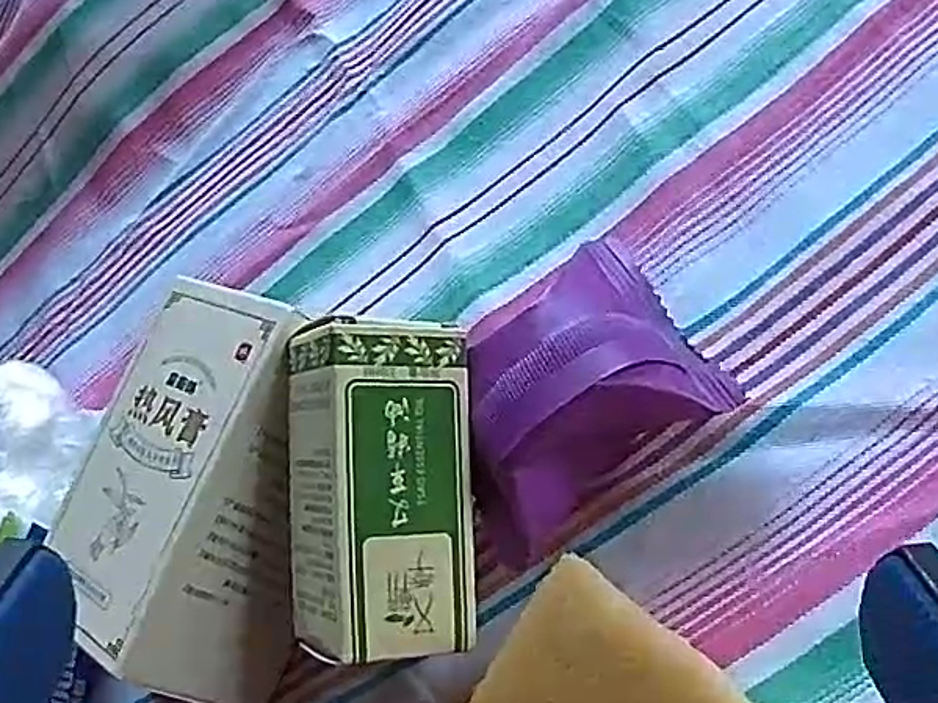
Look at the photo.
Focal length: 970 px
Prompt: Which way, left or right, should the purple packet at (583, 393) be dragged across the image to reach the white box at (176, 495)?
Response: left

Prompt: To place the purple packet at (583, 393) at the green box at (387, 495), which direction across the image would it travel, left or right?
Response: left

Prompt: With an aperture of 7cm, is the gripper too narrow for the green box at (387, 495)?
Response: no

